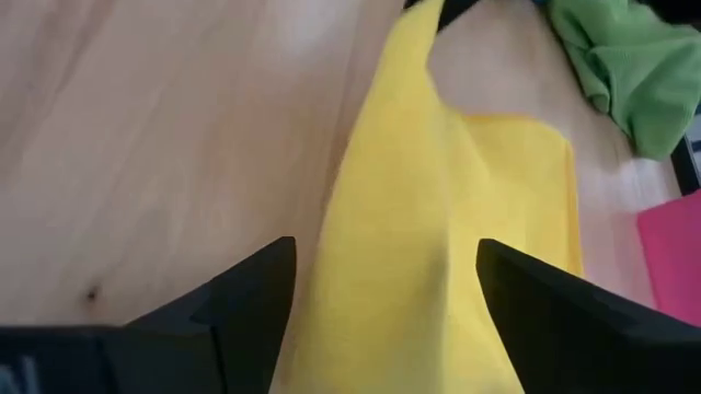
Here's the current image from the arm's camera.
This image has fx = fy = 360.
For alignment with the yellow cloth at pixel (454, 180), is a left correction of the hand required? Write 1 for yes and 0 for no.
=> 0
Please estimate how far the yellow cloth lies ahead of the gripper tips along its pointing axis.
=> Looks like 8.5 centimeters.
